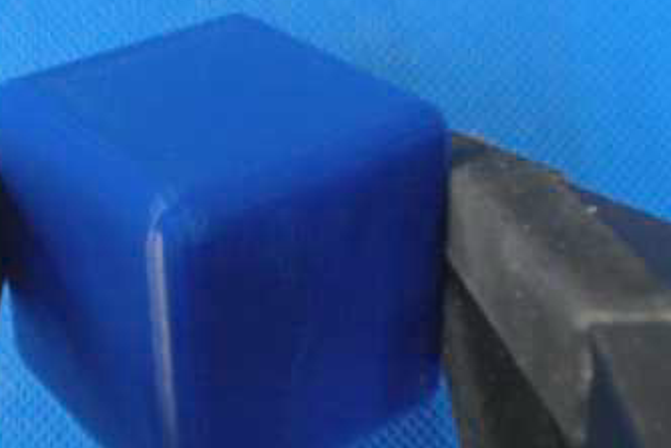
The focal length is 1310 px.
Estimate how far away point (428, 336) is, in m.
0.137
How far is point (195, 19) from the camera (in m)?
0.186
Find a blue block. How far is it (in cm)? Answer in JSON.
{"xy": [224, 195], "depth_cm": 11.7}
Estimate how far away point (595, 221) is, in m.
0.116
